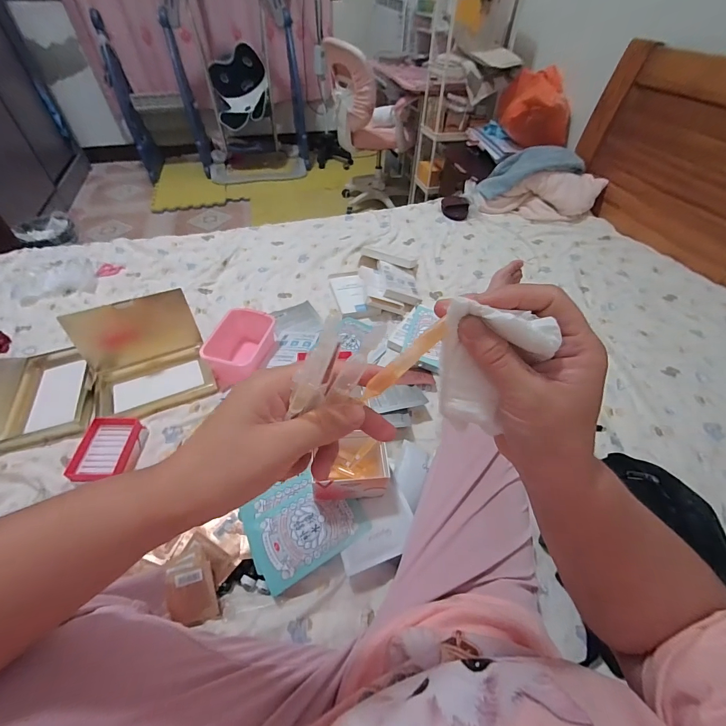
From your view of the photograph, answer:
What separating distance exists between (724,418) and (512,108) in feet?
4.656

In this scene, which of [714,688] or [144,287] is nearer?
[714,688]

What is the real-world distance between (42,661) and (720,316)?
1407mm

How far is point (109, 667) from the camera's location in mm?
193

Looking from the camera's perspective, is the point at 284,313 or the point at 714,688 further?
the point at 284,313

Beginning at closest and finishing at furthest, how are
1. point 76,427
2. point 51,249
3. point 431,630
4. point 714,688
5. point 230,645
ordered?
point 714,688, point 230,645, point 431,630, point 76,427, point 51,249

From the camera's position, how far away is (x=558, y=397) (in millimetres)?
180

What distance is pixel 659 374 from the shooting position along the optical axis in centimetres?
79.8

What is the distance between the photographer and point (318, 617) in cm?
50.2

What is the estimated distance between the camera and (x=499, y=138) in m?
1.638

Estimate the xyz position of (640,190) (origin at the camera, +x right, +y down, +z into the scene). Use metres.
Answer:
(0.990, -0.615, 1.244)

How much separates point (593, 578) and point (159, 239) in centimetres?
134.3

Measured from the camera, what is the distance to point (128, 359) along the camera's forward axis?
0.757 metres

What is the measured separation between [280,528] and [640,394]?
777mm

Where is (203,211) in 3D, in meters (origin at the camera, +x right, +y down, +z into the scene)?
(-1.057, -1.001, 2.308)

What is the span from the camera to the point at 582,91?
1506mm

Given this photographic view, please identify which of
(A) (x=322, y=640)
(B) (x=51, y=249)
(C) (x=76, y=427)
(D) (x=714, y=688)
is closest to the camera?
(D) (x=714, y=688)

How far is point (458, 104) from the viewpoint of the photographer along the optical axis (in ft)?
5.584

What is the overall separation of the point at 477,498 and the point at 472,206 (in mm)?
1132

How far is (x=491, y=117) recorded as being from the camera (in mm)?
1786

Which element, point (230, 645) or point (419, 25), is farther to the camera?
point (419, 25)

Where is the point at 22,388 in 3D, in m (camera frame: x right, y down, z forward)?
(-0.692, 0.052, 0.710)

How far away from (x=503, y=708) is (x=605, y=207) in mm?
1649
